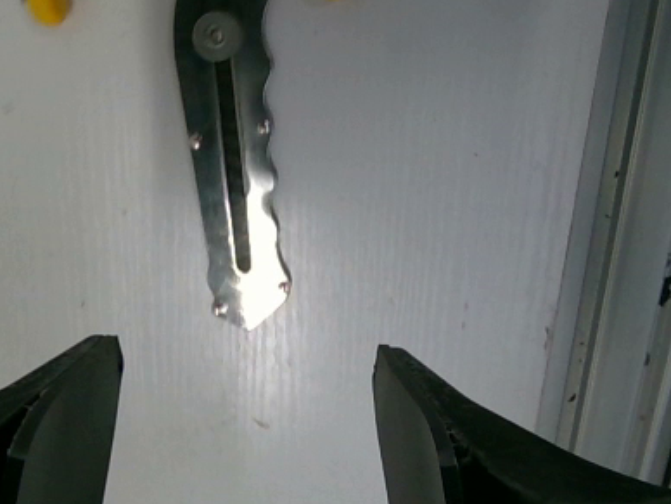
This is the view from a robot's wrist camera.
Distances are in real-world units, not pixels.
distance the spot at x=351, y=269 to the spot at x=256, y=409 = 2.7 inches
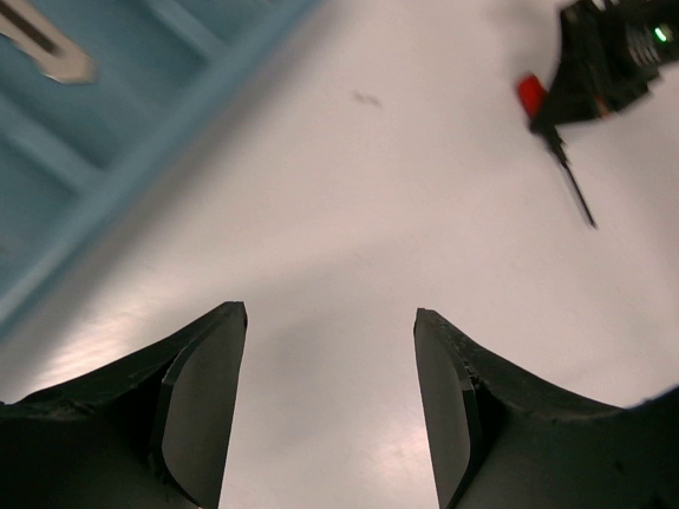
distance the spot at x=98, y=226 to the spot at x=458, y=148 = 12.5 inches
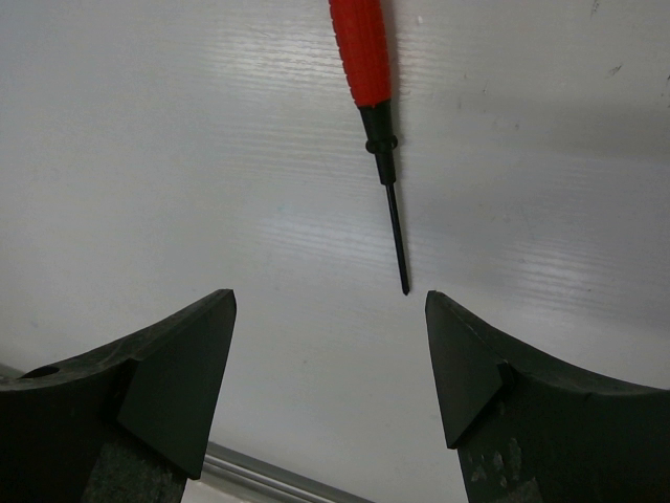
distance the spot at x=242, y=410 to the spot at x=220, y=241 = 6.4 inches
